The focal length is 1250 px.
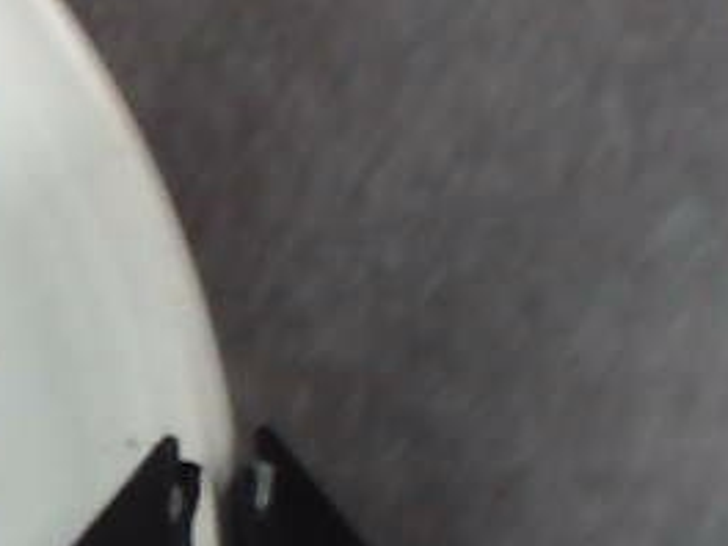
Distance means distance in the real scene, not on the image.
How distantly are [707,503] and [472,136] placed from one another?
0.046 metres

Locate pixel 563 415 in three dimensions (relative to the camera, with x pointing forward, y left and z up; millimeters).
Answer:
(144, -22, -15)

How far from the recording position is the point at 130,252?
145 mm

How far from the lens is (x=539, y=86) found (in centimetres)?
14.0

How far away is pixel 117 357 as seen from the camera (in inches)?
5.73

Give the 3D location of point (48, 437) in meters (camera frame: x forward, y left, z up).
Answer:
(0.149, 0.038, -0.020)

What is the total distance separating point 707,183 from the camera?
0.138m

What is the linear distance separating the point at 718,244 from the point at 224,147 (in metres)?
0.055

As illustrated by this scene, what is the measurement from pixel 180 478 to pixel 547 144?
5.6 centimetres

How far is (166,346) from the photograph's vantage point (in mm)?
144

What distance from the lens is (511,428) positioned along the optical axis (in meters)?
0.145

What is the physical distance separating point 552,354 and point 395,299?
0.018m

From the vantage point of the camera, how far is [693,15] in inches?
5.34

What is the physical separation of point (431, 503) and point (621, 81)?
52mm

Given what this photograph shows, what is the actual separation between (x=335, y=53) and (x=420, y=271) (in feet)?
0.088

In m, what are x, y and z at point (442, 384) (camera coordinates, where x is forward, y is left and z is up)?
(0.146, -0.009, -0.013)

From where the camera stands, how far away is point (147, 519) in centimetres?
10.5

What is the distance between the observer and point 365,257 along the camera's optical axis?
146mm
